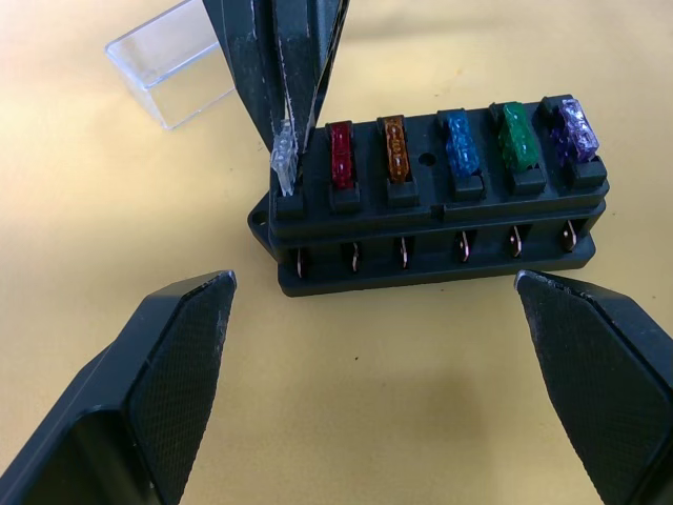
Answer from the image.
Prompt: Judging by depth only, is the point at (430,477) nearer to the viewer than the point at (539,97)?
Response: yes

Prompt: Guess how far the point at (265,79) is from the lens. Roughly is fine.
Response: 96 millimetres

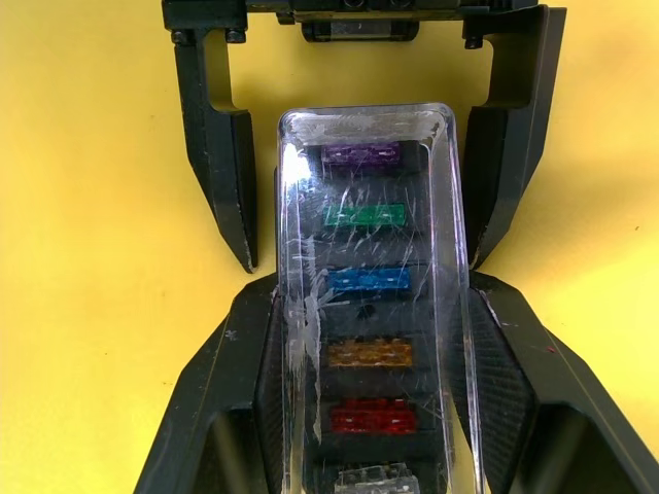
Prompt: Judging by depth only, is the point at (637,225) nearer to the viewer than the point at (351,258)?
Response: no

Prompt: Guess how far the point at (452,437) is from the lens. Roughly is fine.
Response: 83 millimetres

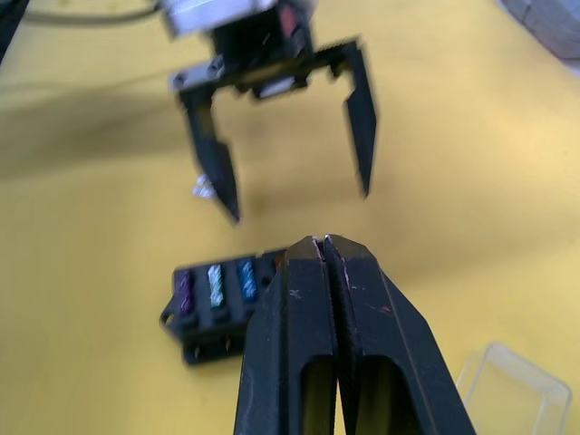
Prompt: Judging by depth only, is the point at (391,315) nearer to the viewer than the point at (217,364)?
Response: yes

Prompt: Guess how far the point at (218,152) is from the lens. Roughly is fine.
Response: 199 millimetres

